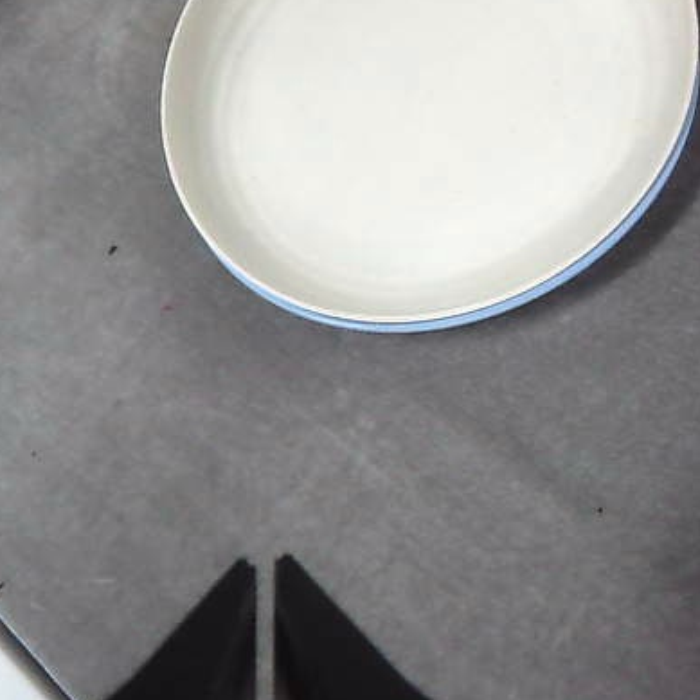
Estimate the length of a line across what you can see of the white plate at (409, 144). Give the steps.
Real size: about 19.8 cm
Edges: (164, 145), (681, 145)
Size in the image = 681 - 164 = 517 px
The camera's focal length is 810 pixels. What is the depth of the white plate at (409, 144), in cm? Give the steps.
Depth = focal length * real size / size in the image = 810 * 19.8 / 517 = 31.0 cm
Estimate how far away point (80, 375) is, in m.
0.36
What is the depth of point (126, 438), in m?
0.35
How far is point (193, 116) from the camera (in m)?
0.36
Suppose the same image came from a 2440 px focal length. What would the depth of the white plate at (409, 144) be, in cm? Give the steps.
Depth = focal length * real size / size in the image = 2440 * 19.8 / 517 = 93.4 cm
